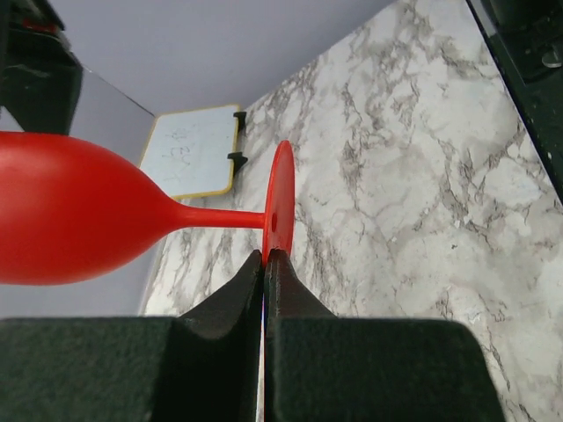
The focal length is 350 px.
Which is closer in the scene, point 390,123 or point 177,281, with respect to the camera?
point 390,123

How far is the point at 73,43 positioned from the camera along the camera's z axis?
785mm

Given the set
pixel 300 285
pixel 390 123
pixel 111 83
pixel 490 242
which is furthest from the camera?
pixel 111 83

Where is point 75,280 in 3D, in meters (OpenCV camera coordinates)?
(-0.101, 0.031, 0.165)

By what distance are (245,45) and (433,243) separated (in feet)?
2.07

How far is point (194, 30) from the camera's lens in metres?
0.75

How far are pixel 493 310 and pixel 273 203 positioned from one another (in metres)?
0.24

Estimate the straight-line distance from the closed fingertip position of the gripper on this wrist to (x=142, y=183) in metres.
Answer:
0.07

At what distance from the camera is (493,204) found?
0.33 m

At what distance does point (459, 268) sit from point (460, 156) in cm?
13.2

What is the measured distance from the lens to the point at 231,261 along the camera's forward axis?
0.58m

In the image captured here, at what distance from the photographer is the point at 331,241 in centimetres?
44.6

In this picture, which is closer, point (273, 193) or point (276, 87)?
point (273, 193)

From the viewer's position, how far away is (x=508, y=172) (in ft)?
1.09

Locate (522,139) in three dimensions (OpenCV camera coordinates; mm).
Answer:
(236, -76, 338)

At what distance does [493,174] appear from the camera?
0.34 m

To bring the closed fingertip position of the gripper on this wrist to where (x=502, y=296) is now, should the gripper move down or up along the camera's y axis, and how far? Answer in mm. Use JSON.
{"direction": "down", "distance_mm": 49}

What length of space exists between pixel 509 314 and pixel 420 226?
12.1 cm

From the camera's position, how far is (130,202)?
0.505ft

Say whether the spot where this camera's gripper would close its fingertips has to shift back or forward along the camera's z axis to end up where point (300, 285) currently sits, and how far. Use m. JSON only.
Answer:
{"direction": "back", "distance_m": 0.047}

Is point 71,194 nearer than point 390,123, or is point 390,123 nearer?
point 71,194

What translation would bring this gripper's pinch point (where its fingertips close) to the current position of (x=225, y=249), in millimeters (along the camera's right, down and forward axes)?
(-97, 41, 459)

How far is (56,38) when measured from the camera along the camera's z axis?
0.780ft

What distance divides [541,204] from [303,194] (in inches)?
12.08

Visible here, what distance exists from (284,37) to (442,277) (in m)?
0.63

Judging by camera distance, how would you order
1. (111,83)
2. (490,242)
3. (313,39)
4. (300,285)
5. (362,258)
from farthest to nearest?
(111,83), (313,39), (362,258), (490,242), (300,285)

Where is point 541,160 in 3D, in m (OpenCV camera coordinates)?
(0.238, -0.051, 0.317)
